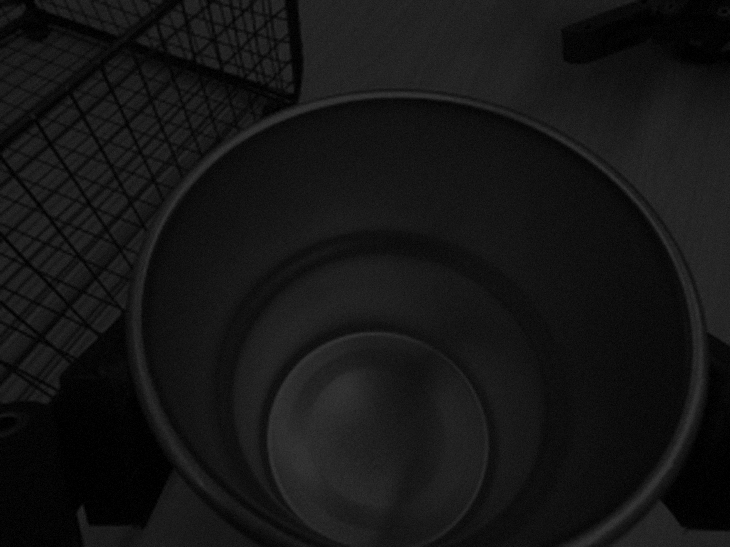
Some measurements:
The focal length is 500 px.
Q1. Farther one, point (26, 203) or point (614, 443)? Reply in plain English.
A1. Point (26, 203).

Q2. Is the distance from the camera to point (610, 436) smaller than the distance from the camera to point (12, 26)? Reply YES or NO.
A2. YES

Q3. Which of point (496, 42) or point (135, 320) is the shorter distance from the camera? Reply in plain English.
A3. Point (135, 320), I think.

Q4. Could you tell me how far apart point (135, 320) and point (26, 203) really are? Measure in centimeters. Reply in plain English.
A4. Around 22.6 centimeters, point to point.

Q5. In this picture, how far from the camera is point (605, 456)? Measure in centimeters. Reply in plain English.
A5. Looks like 7.0 centimeters.

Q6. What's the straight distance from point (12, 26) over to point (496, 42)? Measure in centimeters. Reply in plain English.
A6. It comes to 31.7 centimeters.

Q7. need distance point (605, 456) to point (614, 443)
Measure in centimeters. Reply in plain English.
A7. Roughly 0.2 centimeters in a straight line.

